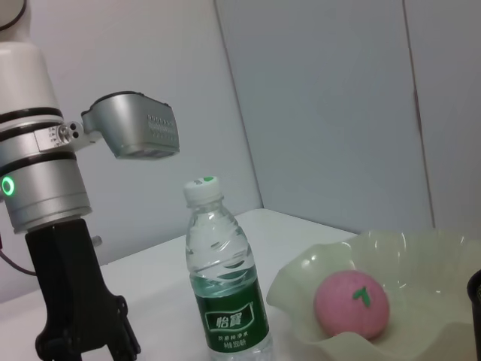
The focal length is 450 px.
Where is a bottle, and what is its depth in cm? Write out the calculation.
Location: (221, 266)
Edges: (190, 279), (254, 265)
Size in the image = √((254 - 190)² + (279 - 265)²) = 66 px
Physical size ≈ 5.9 cm
Distance from the camera = focal length × physical size / size in the image = 450 × 5.9 / 66 = 40.2 cm
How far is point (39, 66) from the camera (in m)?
0.35
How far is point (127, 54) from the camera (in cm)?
79.7
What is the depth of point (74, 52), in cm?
76.8
